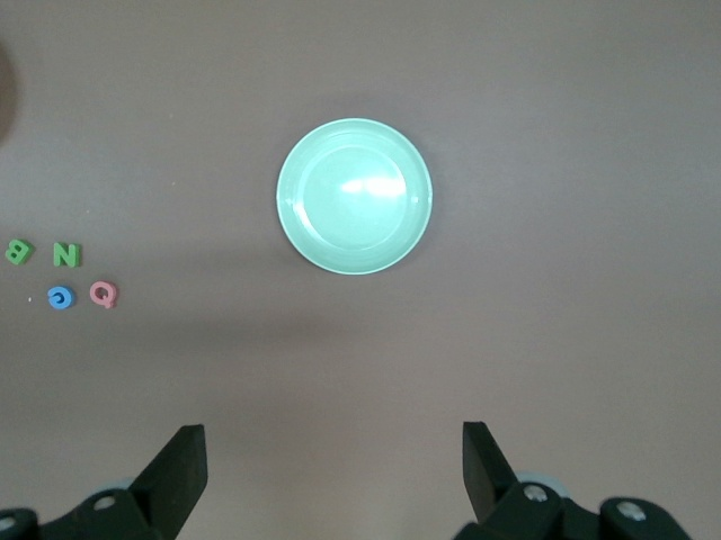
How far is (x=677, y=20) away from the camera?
54.9cm

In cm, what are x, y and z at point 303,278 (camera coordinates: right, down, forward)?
(-8.1, 0.9, 59.5)

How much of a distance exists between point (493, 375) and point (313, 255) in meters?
0.302

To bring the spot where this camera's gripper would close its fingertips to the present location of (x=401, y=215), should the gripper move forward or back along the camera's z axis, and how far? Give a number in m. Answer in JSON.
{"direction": "forward", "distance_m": 0.410}

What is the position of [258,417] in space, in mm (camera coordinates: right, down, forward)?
(-150, 209, 621)

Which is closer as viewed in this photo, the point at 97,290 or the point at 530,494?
the point at 530,494

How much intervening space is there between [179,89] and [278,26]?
152 mm

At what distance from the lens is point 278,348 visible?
0.608 metres

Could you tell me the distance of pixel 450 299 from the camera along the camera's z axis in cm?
59.8

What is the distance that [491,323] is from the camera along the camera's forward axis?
60.2 centimetres

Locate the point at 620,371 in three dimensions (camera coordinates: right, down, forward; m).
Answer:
(0.363, 0.142, 0.611)

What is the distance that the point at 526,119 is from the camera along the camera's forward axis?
1.857 ft

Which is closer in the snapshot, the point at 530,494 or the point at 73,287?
the point at 530,494

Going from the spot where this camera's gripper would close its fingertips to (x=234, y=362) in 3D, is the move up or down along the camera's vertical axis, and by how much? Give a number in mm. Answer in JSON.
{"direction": "down", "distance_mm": 68}

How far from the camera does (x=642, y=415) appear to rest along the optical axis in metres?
0.620

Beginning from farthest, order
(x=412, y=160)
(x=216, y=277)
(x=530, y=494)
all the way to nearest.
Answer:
(x=216, y=277), (x=412, y=160), (x=530, y=494)

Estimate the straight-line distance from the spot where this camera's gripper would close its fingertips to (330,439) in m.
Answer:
0.497

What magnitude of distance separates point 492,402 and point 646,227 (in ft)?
1.040

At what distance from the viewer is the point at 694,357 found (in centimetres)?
60.8

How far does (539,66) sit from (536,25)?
0.051m

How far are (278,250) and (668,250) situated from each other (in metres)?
0.530

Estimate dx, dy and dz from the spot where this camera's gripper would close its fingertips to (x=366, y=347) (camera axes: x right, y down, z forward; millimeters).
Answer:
(16, 45, 443)

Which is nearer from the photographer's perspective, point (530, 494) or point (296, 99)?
point (530, 494)

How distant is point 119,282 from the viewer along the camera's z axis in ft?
1.960

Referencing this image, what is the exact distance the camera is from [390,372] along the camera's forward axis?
612 mm

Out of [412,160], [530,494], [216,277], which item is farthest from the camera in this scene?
[216,277]

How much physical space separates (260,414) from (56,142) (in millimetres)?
459
